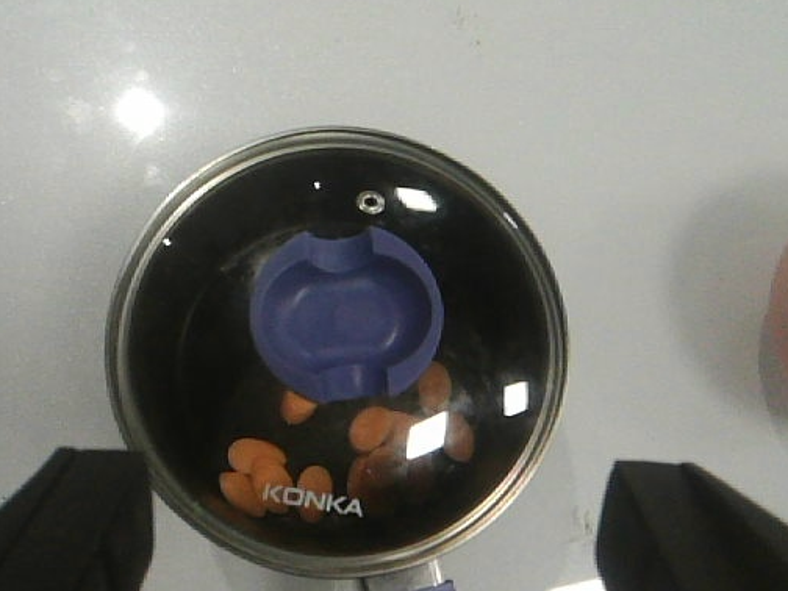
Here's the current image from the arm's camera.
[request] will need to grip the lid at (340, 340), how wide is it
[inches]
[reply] 6.7 inches.
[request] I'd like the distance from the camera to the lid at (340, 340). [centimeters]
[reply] 24.5 centimeters.
